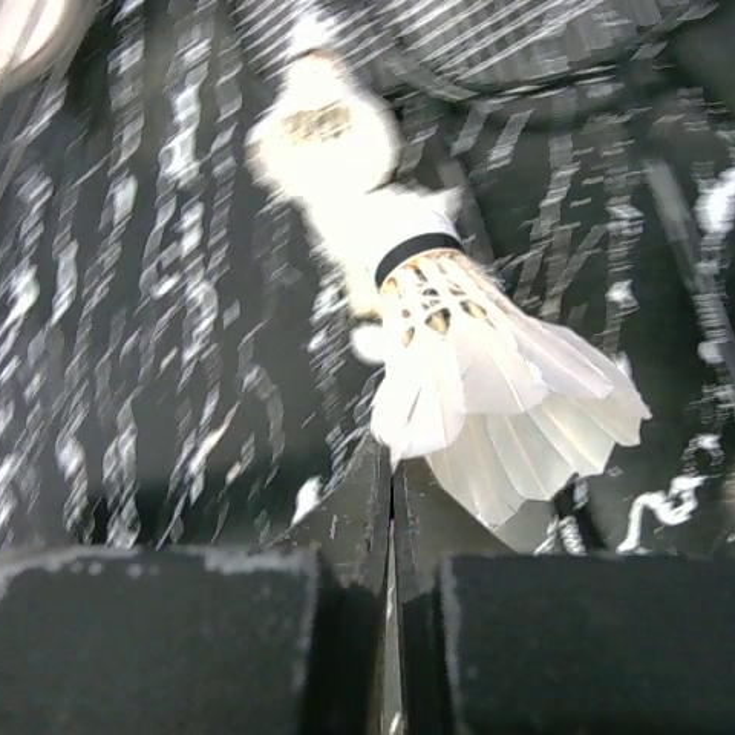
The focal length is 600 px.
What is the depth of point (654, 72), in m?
0.255
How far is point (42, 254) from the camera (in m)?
0.458
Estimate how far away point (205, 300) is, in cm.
37.5
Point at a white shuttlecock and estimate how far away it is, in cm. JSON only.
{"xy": [328, 138], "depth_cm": 29.0}
